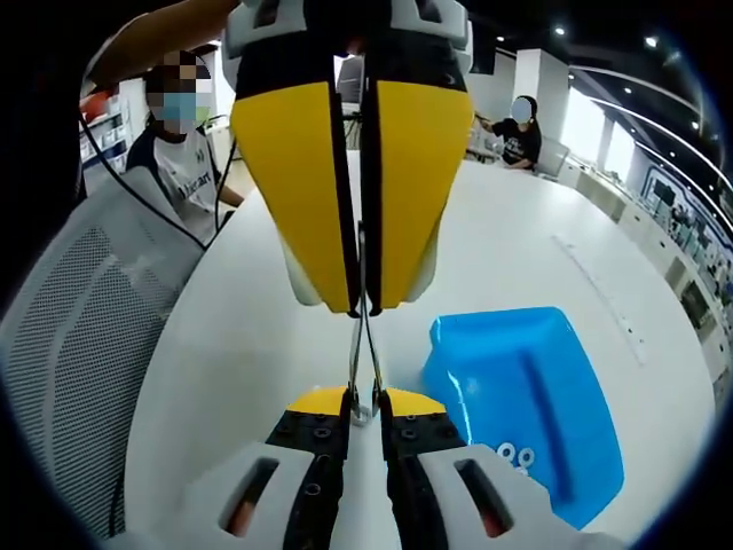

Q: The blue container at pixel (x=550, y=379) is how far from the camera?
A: Depth: 14.7 centimeters.
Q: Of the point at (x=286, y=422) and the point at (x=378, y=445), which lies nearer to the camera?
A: The point at (x=286, y=422) is in front.
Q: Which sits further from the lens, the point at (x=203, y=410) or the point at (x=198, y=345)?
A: I think the point at (x=198, y=345).
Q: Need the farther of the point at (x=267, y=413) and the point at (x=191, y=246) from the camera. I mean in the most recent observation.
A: The point at (x=191, y=246).
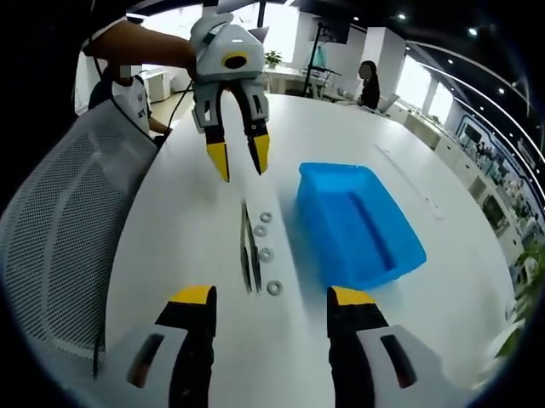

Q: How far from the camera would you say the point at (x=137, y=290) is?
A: The depth is 13.5 centimeters.
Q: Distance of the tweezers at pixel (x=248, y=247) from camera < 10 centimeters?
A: No.
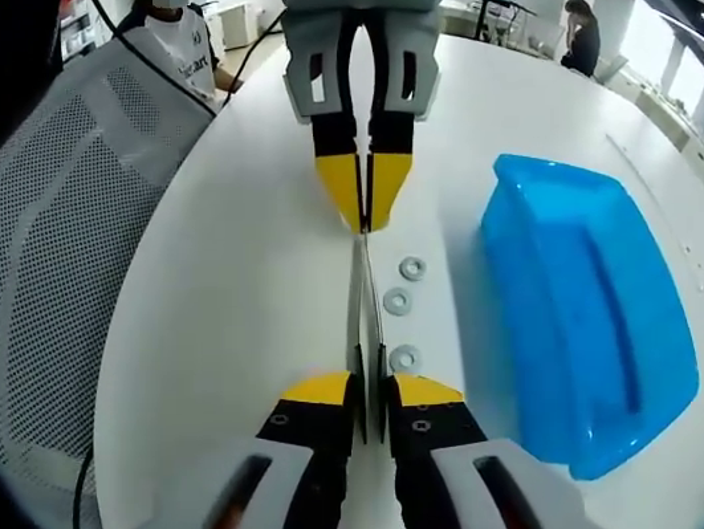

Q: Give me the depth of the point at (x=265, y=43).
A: It's about 283.5 centimeters away.
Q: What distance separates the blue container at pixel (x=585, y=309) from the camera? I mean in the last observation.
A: Looks like 13.3 centimeters.
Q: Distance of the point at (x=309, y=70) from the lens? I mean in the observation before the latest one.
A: Its depth is about 145.3 centimeters.
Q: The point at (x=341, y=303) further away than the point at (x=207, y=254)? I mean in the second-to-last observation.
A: No.
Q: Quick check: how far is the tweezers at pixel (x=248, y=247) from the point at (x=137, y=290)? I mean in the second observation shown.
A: Best guess: 13.8 centimeters.
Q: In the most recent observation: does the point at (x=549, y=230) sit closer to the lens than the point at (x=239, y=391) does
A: No.
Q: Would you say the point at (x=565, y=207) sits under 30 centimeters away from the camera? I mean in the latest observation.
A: Yes.
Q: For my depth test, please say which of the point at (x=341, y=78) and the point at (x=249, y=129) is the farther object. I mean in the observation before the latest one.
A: The point at (x=341, y=78) is deeper.
